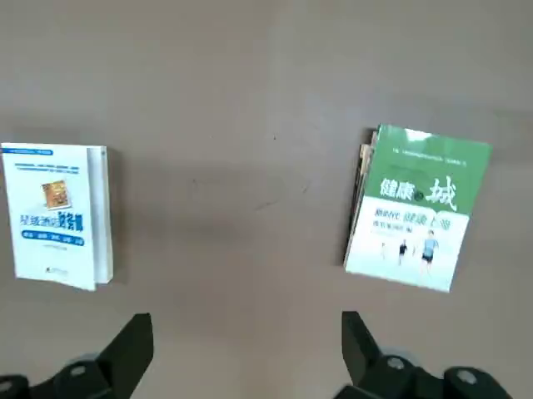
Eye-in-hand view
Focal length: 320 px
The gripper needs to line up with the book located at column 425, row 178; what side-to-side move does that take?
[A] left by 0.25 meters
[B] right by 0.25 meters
[B] right by 0.25 meters
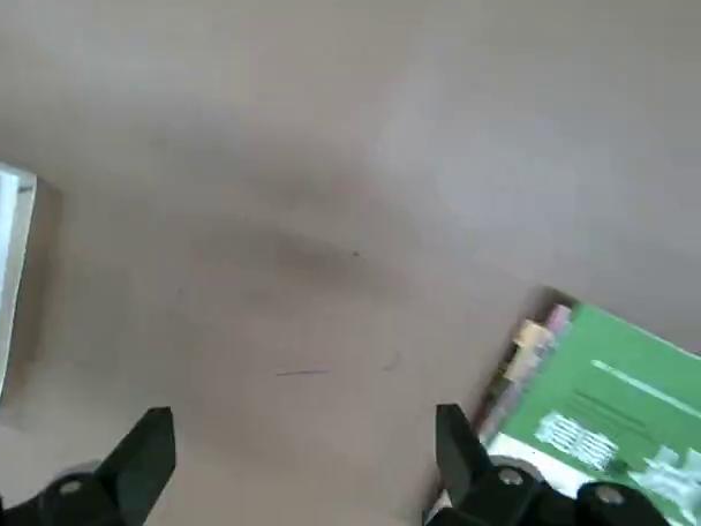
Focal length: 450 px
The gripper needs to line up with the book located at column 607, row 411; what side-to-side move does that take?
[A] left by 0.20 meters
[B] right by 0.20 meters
[B] right by 0.20 meters
